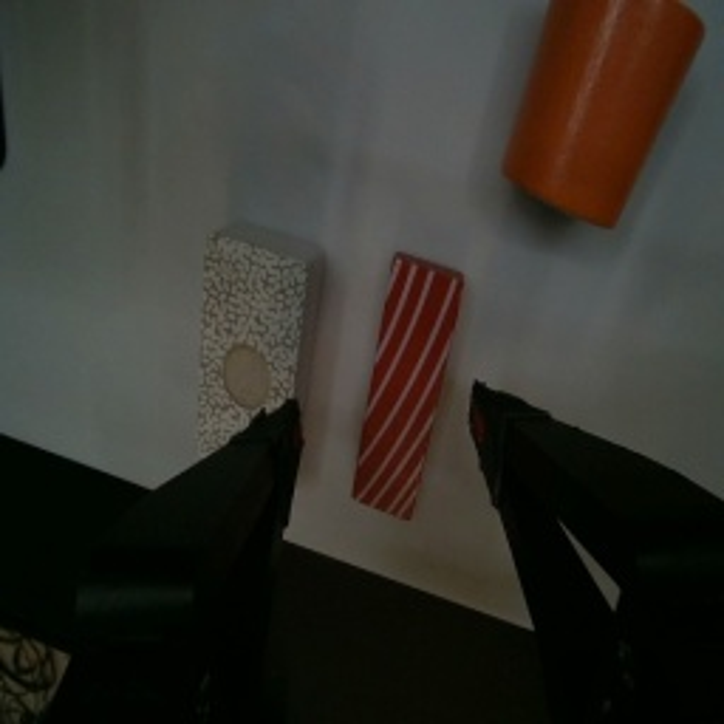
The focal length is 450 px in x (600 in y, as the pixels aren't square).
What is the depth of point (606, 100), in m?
0.122
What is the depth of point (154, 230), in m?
0.200
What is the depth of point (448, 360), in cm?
18.5
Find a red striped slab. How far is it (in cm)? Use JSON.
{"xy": [422, 298], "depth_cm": 17.0}
